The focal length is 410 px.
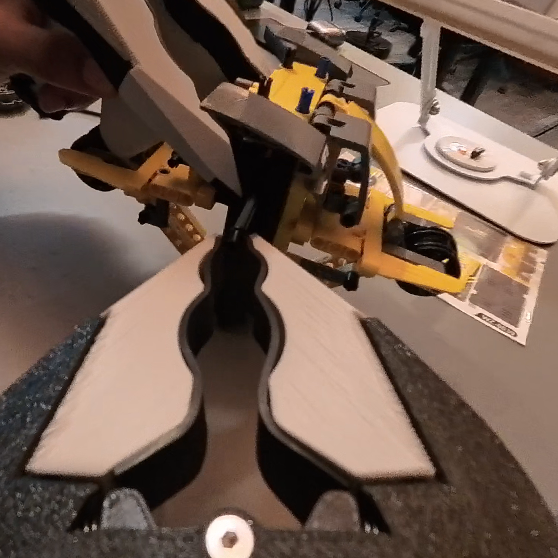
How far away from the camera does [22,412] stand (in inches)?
2.69

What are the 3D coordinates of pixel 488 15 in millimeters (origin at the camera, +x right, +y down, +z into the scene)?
(141, -182, 302)

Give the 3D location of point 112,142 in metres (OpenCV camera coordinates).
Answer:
(-0.080, -0.064, 0.188)

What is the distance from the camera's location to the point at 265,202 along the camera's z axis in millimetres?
171

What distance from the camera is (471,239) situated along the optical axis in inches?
13.94

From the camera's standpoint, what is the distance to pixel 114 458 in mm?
63

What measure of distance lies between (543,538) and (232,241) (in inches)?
4.38

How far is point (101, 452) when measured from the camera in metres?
0.064

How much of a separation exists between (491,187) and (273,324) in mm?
395

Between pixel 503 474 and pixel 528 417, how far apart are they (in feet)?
0.675

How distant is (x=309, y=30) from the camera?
63.5 cm

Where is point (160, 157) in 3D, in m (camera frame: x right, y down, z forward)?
(-0.060, -0.060, 0.197)

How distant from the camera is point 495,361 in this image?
26.6 centimetres

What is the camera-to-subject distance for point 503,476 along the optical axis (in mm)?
67

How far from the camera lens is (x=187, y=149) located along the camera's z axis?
16.4 centimetres
